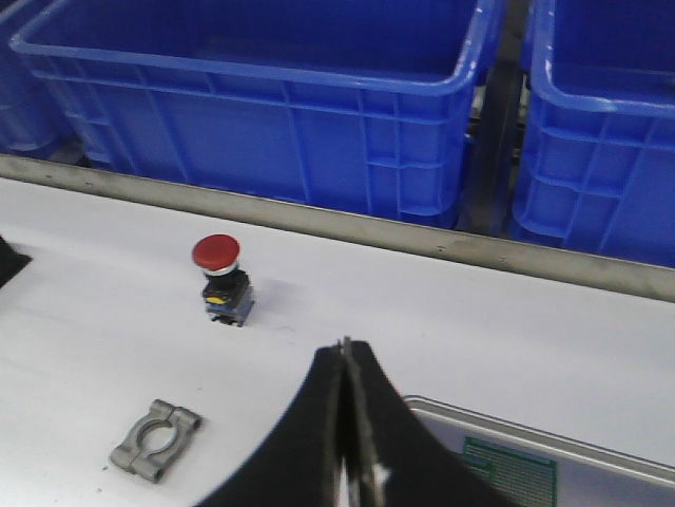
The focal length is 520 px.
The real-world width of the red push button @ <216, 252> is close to 3.7 cm.
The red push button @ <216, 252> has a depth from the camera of 41.3 cm.
